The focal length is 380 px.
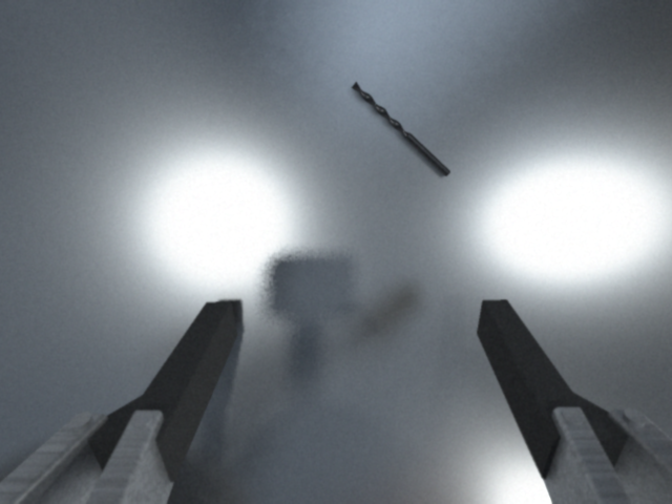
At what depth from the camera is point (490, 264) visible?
0.188 metres

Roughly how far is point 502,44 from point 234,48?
0.131 metres

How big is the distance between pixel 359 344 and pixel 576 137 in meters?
0.158

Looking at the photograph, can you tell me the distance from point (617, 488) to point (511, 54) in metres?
0.192

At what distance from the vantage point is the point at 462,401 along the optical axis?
0.185 m

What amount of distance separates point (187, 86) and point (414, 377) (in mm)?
164

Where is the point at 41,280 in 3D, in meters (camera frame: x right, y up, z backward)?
(-0.114, -0.011, -0.154)

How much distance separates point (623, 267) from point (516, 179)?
81 mm

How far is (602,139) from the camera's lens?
0.200m

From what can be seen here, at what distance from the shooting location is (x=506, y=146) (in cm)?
19.0

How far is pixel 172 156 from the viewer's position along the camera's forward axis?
16.3 centimetres

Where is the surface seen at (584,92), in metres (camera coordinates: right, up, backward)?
(0.134, 0.085, -0.198)

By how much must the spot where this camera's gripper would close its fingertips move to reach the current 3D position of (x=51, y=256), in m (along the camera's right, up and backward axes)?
(-0.119, 0.024, -0.009)

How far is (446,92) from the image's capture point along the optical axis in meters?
0.184

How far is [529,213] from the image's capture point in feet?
0.629

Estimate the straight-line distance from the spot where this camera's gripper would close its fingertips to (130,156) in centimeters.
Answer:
11.2

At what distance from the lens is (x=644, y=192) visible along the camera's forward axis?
204mm

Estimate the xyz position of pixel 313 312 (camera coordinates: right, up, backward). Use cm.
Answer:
(-1.0, -2.7, -17.3)

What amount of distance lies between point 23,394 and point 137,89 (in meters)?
0.127

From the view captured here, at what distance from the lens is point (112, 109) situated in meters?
0.159
